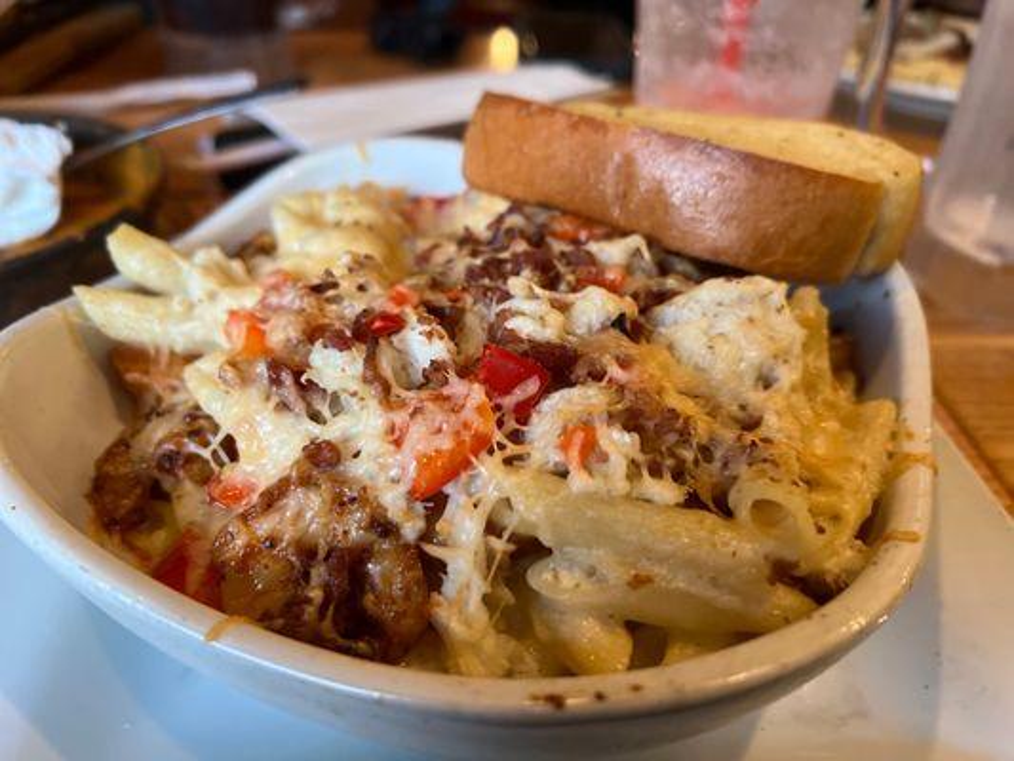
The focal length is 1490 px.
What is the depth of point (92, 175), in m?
0.47
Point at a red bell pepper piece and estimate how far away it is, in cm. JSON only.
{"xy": [510, 377], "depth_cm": 28.0}
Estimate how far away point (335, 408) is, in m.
0.29
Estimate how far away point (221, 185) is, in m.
0.51
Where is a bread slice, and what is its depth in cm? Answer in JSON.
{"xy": [697, 181], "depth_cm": 34.0}
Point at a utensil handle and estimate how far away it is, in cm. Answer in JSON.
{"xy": [181, 120], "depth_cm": 45.7}
